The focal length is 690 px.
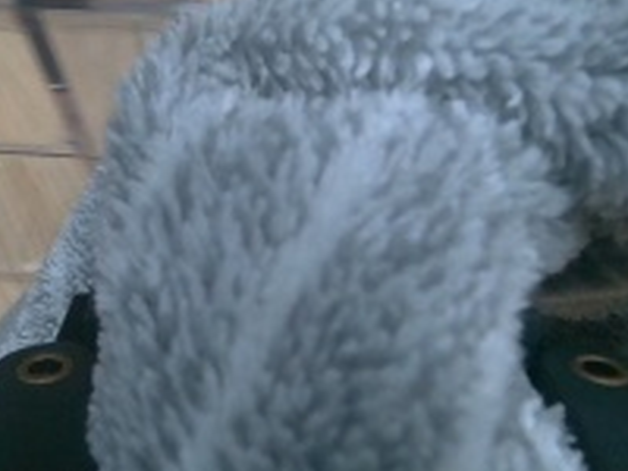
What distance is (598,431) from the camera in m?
0.072

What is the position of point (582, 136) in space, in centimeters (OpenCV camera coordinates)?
(2.5, -0.9, 6.9)

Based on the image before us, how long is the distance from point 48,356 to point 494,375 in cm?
5.0

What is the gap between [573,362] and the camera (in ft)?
0.274

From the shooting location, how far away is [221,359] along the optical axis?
0.062 meters

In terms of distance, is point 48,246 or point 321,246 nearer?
point 321,246

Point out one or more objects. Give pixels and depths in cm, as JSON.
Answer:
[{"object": "grey cloth", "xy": [372, 230], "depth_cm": 6.3}]

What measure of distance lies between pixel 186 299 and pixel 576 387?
0.144 feet

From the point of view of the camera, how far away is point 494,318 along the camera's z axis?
0.064m

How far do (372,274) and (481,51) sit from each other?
25 millimetres

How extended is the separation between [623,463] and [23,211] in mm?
181

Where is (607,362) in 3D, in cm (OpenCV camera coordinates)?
(3.3, 1.5, 8.4)

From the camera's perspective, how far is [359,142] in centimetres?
6.5

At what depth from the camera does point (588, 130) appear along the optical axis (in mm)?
69

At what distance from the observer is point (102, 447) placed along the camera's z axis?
0.211ft

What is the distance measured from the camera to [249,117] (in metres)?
0.066

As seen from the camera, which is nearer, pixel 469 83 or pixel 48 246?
pixel 469 83
